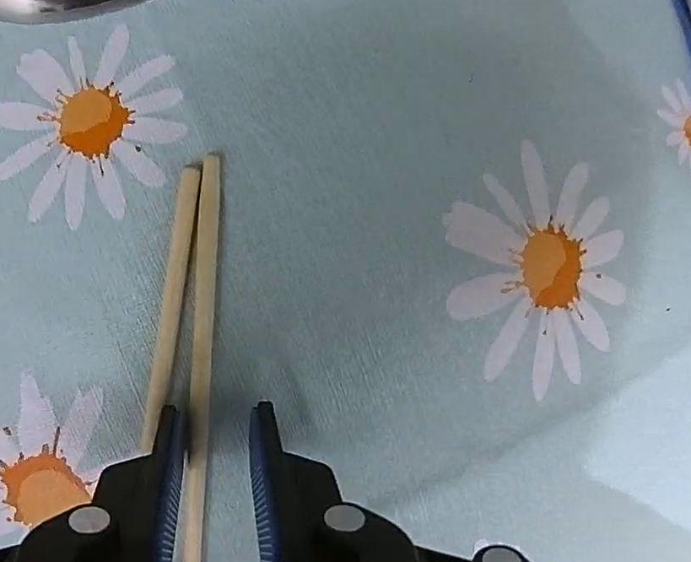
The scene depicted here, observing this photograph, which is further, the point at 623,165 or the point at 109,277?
the point at 623,165

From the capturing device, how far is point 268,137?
0.128 meters

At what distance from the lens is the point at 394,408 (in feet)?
0.438

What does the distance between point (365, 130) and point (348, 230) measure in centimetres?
2.7

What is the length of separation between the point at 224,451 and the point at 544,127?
128 mm

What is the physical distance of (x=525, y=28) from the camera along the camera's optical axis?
0.470ft

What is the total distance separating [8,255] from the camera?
114 mm

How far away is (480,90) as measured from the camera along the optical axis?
0.139 meters

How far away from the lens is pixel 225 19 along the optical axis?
12.6 cm

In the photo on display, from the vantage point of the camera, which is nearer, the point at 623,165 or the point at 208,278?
the point at 208,278

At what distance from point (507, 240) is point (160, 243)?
0.305 feet

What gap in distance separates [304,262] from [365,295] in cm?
1.8

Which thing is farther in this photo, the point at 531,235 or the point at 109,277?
the point at 531,235

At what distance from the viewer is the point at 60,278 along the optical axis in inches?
4.60

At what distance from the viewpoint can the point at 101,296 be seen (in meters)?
0.119

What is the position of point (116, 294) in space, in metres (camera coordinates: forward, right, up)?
(0.120, -0.056, -0.003)

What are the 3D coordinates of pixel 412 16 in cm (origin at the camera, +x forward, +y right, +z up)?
(13.6, 2.3, 7.5)

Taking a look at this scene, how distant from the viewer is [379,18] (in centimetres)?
13.4

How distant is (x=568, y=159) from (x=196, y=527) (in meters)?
0.149

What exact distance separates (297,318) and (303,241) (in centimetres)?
1.9

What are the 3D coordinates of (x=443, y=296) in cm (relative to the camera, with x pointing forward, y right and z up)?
(13.6, 2.6, -0.4)
